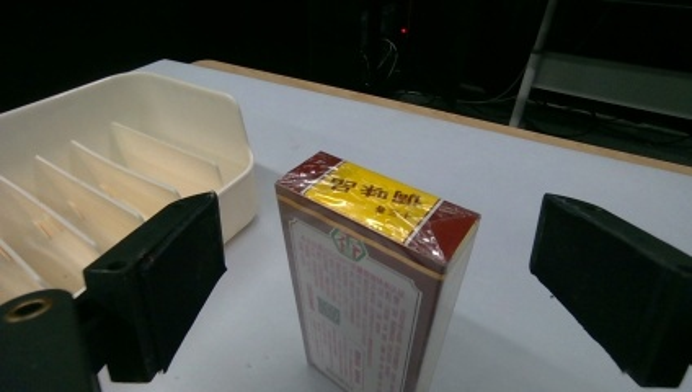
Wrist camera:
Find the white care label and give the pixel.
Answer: Not found
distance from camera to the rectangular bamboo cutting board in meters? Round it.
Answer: Not in view
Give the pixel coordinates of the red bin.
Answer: Red bin not visible
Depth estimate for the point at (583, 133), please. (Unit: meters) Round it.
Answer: 1.55
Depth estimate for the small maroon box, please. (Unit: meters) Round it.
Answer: 0.11
